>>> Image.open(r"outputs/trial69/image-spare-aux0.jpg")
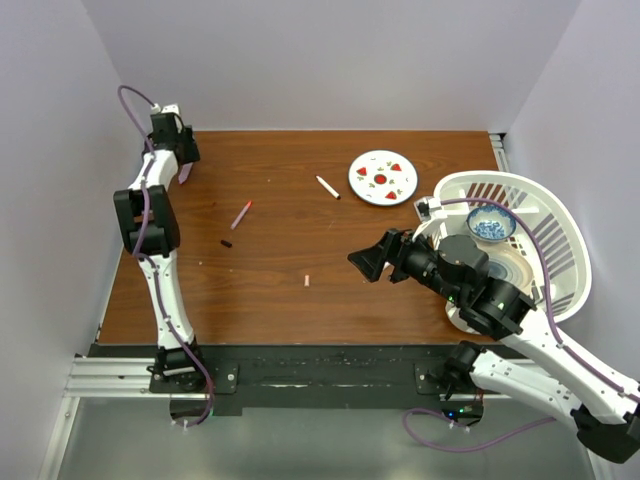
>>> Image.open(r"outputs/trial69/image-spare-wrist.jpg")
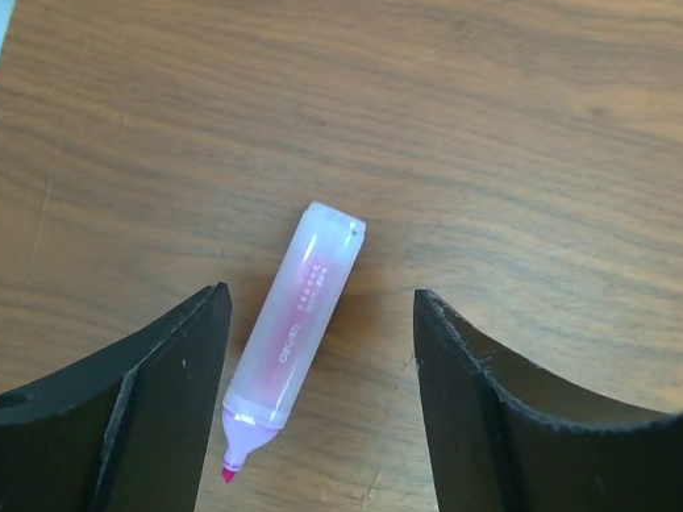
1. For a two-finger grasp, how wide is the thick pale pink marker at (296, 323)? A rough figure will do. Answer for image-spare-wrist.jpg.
2 cm
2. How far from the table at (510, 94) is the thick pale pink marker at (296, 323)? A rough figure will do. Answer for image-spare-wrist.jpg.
11 cm
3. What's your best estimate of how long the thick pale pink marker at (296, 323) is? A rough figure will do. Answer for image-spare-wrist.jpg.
10 cm
